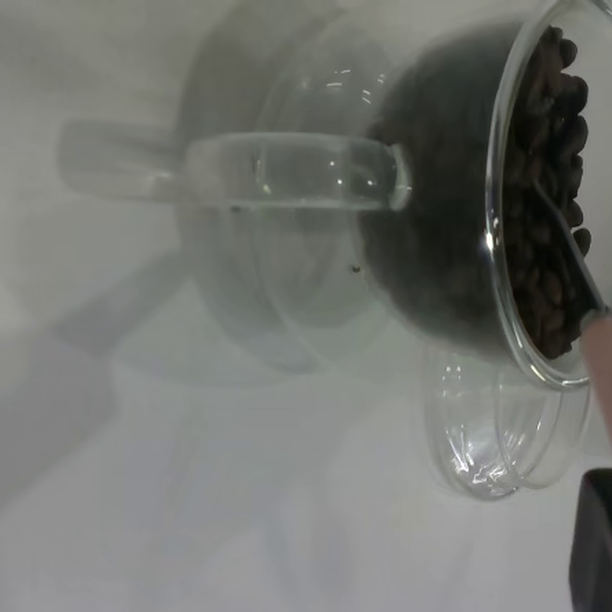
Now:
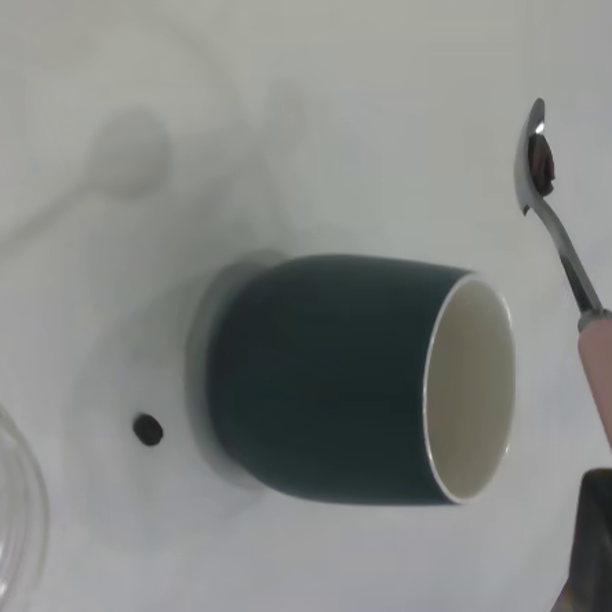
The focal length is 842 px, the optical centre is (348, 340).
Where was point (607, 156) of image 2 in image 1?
out of view
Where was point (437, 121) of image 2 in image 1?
out of view
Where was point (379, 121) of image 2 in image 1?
out of view
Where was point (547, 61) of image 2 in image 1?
out of view
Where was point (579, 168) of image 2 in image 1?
out of view
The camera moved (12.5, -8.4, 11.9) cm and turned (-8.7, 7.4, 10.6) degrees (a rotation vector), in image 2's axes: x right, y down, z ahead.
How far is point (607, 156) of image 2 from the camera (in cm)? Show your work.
Same point in image 1: out of view, so can't triangulate
Depth ≈ 77.1 cm
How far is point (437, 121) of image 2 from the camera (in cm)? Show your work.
Same point in image 1: out of view, so can't triangulate
Depth ≈ 48.2 cm
